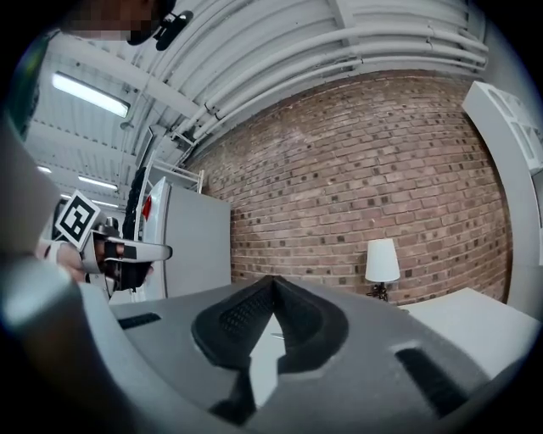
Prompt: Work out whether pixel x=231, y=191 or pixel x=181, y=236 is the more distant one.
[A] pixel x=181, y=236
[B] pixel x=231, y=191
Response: B

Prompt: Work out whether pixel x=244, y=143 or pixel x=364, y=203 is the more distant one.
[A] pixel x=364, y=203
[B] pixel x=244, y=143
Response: B

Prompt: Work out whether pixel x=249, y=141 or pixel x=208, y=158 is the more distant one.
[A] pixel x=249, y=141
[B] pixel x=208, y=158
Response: B

